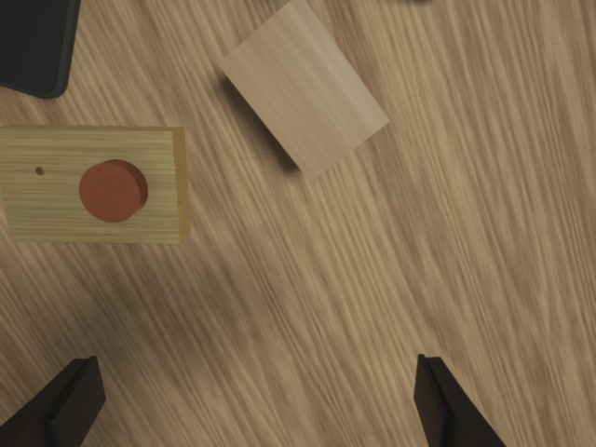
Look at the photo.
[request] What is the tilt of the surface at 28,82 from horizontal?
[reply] ~0°.
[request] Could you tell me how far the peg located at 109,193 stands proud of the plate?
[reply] ~1.1 cm.
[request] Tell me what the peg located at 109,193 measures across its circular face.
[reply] ~2.9 cm.
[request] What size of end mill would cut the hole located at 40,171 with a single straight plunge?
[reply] ~0.4 cm.
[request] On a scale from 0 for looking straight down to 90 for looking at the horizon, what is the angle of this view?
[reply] ~17°.
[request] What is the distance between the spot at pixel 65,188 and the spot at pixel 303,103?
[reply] ~12.5 cm.
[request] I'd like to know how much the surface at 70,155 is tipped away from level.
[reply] ~0°.
